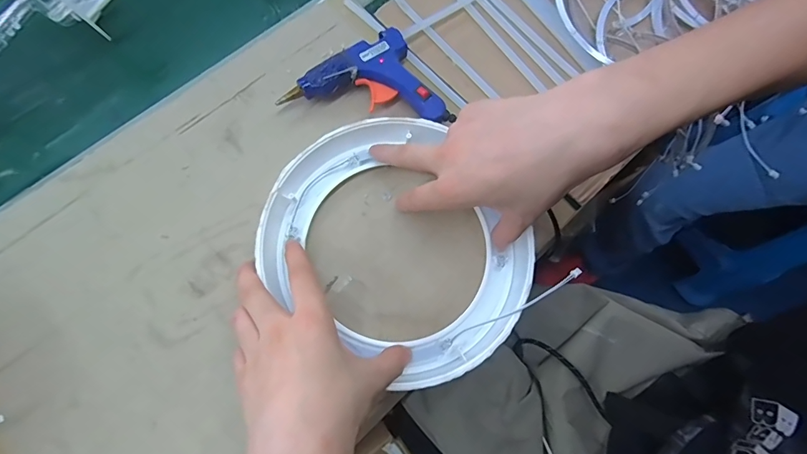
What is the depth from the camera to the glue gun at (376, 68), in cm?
38.6
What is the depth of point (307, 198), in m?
0.319
